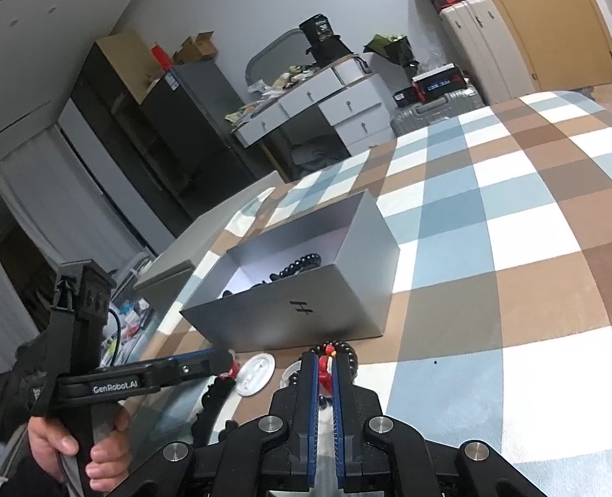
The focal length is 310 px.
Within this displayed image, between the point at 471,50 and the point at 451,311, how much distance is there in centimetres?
157.0

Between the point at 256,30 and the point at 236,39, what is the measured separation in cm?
18.4

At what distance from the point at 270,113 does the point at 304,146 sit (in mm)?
418

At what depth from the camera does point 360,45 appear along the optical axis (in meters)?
1.73

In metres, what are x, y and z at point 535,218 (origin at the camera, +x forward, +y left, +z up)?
(0.187, -0.172, 0.028)

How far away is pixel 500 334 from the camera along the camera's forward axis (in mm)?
139

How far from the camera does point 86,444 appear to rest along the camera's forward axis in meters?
0.15

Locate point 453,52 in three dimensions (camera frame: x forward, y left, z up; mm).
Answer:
(1539, -910, 1302)

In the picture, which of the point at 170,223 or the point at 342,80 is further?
the point at 170,223

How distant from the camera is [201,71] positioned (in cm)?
198.4

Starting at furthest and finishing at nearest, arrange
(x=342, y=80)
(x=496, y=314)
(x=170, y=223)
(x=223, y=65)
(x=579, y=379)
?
(x=170, y=223), (x=223, y=65), (x=342, y=80), (x=496, y=314), (x=579, y=379)

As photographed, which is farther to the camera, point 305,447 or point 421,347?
point 421,347

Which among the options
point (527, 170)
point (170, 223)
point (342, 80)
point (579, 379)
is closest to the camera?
point (579, 379)

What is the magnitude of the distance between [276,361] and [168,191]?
2744 mm

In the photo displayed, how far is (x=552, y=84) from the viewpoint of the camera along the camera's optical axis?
134.0cm

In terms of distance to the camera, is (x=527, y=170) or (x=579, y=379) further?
(x=527, y=170)

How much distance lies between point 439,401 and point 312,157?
204.8cm

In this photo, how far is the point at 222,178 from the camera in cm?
221.2

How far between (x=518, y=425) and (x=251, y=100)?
2541mm

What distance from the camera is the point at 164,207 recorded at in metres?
2.75

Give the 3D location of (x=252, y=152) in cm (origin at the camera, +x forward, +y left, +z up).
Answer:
(214.7, 39.2, 70.0)

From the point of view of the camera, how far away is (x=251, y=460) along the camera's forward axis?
0.06 meters

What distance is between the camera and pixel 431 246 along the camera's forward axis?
0.24m
